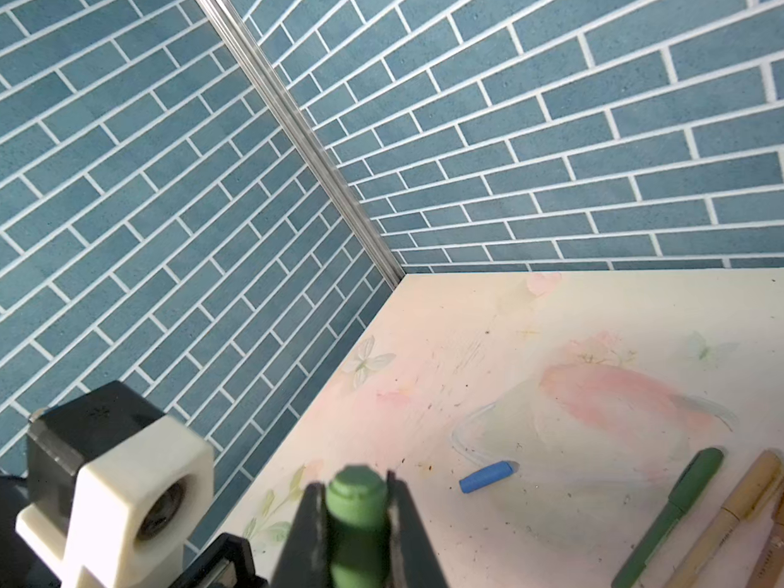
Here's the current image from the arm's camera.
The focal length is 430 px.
**Relative to the green pen at column 704, row 464, is a rightward gripper move in the camera view a move toward or away from it?**
toward

**Swinging the camera to the right, is the green pen at column 704, row 464 lost from view earlier or later than the middle of the current shot?**
later

